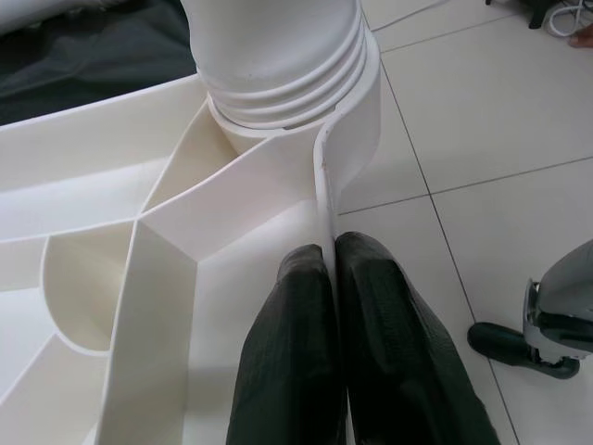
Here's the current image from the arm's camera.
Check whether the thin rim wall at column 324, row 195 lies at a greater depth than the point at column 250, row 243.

No

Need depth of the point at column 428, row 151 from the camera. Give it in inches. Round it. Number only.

37

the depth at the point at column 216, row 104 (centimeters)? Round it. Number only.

13

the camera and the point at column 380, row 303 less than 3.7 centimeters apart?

No

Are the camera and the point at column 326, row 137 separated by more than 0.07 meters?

Yes

